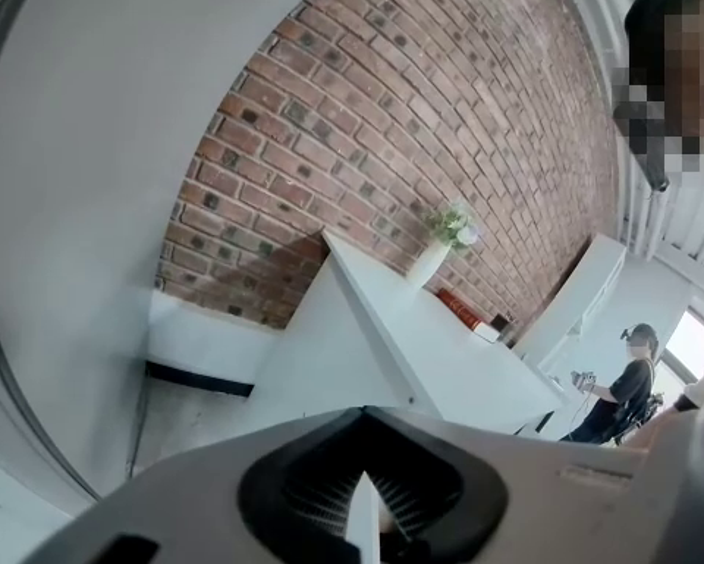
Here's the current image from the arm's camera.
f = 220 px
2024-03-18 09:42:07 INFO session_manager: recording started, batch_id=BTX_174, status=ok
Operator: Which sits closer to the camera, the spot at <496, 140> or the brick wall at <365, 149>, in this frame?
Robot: the brick wall at <365, 149>
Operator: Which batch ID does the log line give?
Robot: The batch ID in the log is BTX_174.
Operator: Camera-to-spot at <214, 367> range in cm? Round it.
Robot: 71 centimetres
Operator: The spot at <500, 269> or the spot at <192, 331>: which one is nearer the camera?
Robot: the spot at <192, 331>
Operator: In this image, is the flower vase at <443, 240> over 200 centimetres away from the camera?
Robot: no
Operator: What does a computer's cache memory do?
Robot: Stores frequently used data for quick access
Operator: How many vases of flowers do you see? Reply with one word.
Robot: One
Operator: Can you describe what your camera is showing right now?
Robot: I see a tilted view of a room with a brick wall and white furniture, with a vase of flowers and a red item on a white surface. On the right, a person in a dark top and cap is near a bright window, and part of another person is close by at the top corner. My gripper is at the bottom of the view.
